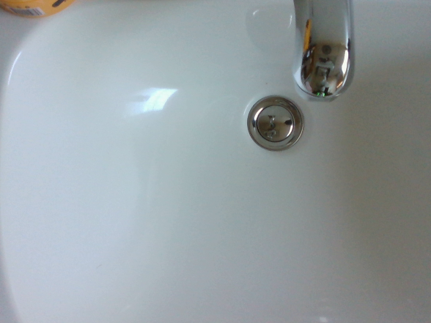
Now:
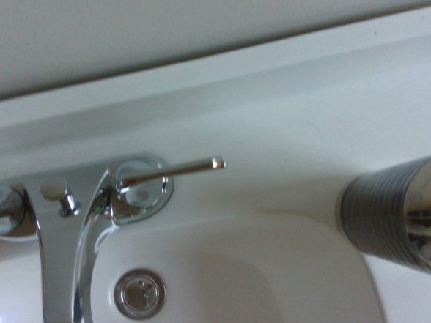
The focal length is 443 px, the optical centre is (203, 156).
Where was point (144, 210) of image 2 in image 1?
out of view
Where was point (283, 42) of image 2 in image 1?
out of view
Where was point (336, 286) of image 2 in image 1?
out of view
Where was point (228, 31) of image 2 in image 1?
out of view
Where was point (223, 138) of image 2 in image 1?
out of view
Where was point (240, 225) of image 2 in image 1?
out of view
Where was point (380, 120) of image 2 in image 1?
out of view
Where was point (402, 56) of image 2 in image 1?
out of view
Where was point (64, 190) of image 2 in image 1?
out of view
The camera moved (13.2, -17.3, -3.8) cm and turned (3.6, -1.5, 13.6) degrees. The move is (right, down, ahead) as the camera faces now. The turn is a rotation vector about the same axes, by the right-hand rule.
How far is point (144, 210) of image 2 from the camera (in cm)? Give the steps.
Match in image 1: out of view, so can't triangulate
Estimated depth ≈ 30.8 cm
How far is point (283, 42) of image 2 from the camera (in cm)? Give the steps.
Match in image 1: out of view, so can't triangulate
Estimated depth ≈ 27.2 cm
